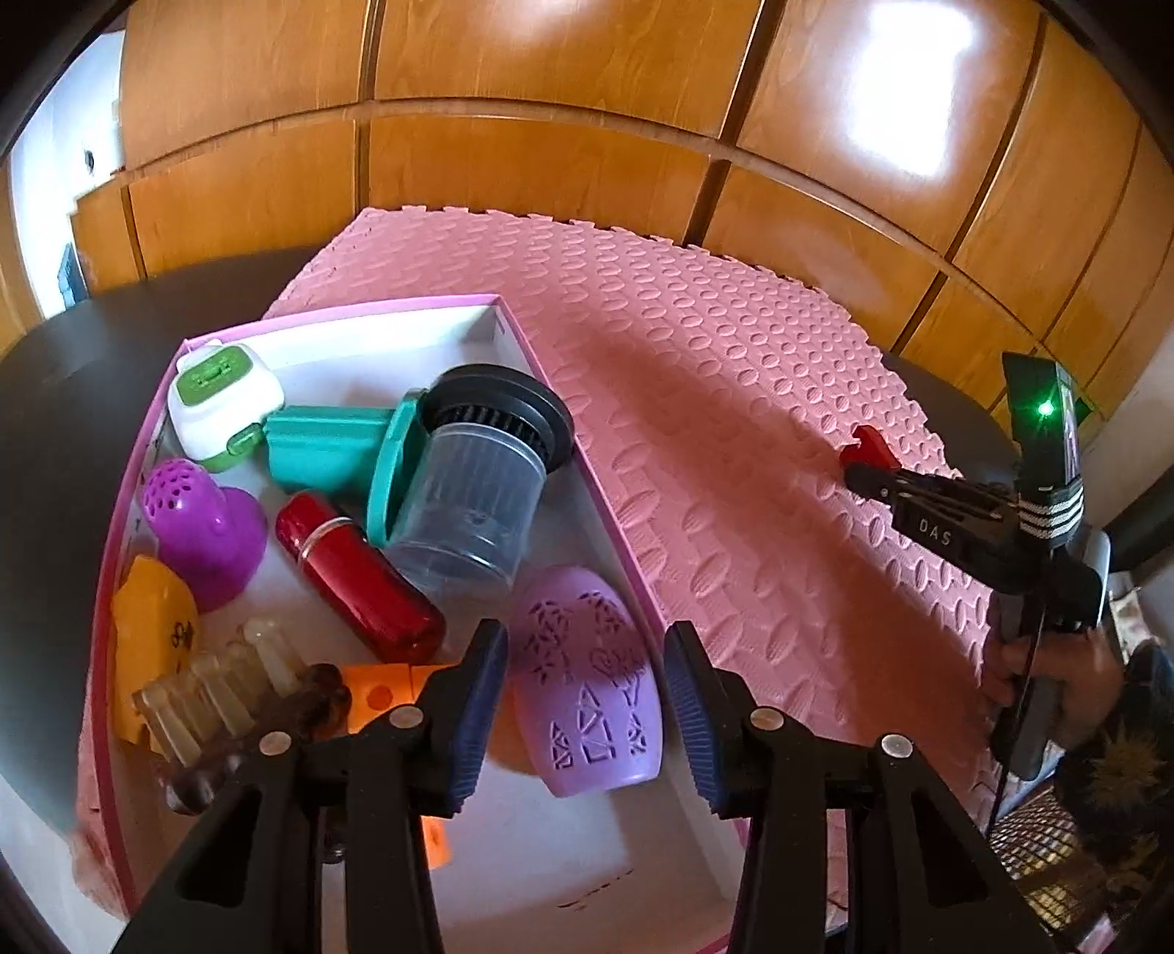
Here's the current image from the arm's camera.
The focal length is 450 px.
(1) Determine the physical width of the purple perforated cap at (580, 674). No need to be exact.
Solution: 0.04 metres
